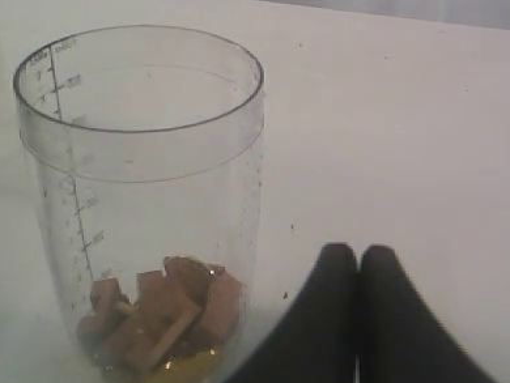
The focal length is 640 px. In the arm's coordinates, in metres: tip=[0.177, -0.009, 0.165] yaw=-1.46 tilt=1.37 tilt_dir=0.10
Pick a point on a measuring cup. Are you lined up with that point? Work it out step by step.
Measuring cup: pixel (136, 205)
Where the gripper would land if lowered vertically: below the image
Offset right in the image ≈ -0.068 m
Offset up in the image ≈ 0.080 m
Image right, in the arm's axes = (cos(yaw), sin(yaw)) = (cos(-1.46), sin(-1.46)) = (0.111, -0.994)
Image up, in the arm's axes = (-sin(yaw), cos(yaw)) = (0.994, 0.111)
Move = offset right × image right + offset up × image up = -0.068 × (0.111, -0.994) + 0.080 × (0.994, 0.111) = (0.072, 0.076) m
Target = tip + move = (0.177, -0.009) + (0.072, 0.076) = (0.249, 0.067) m
Length of the move = √(0.072² + 0.076²) = 0.105 m
Lined up (within 0.02 m)? 0.105 ≥ 0.02, so no
